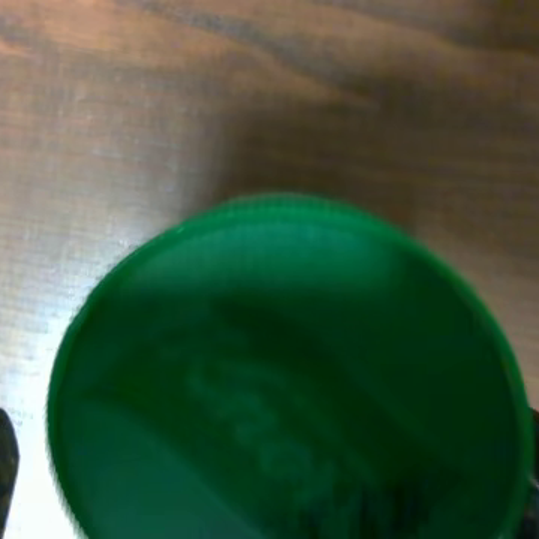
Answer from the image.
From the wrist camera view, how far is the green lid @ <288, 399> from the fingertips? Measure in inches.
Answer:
1.2 in.
